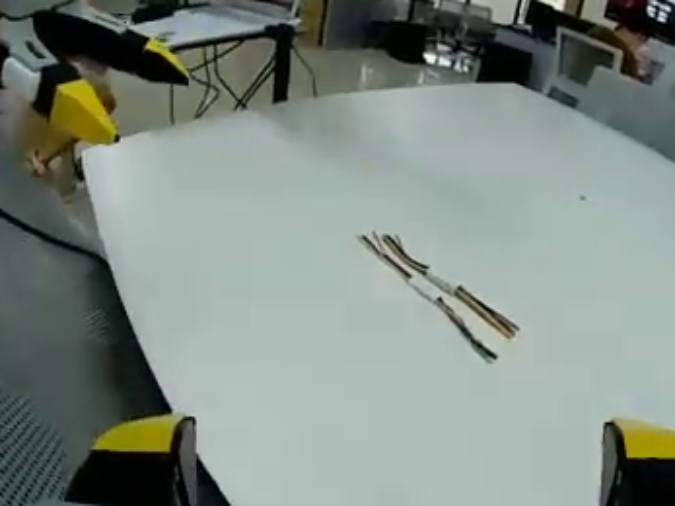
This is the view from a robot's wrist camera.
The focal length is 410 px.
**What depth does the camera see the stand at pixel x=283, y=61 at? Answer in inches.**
33.7

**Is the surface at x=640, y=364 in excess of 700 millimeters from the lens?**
No.

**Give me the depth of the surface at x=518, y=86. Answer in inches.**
44.2

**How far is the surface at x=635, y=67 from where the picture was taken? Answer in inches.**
65.9

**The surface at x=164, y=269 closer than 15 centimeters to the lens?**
No.

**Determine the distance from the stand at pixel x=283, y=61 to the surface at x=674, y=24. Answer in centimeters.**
337.3

